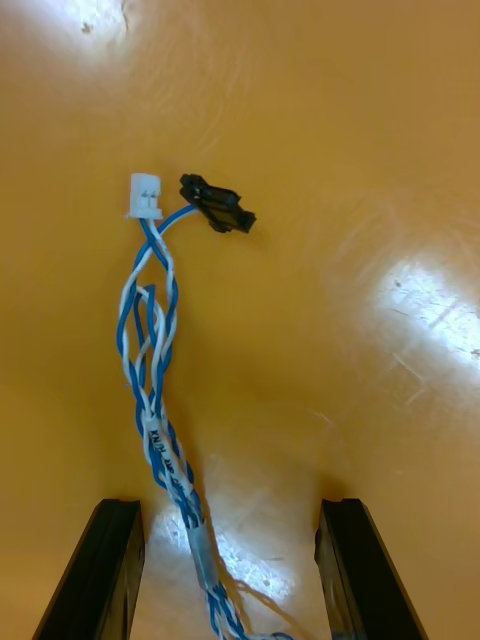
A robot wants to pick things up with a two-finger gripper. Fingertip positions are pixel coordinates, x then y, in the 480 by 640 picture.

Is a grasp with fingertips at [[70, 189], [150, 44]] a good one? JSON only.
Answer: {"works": false, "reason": "misses"}

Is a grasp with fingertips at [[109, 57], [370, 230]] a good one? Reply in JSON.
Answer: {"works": false, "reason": "slips"}

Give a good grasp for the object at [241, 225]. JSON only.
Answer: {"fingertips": [[173, 264], [264, 139]]}

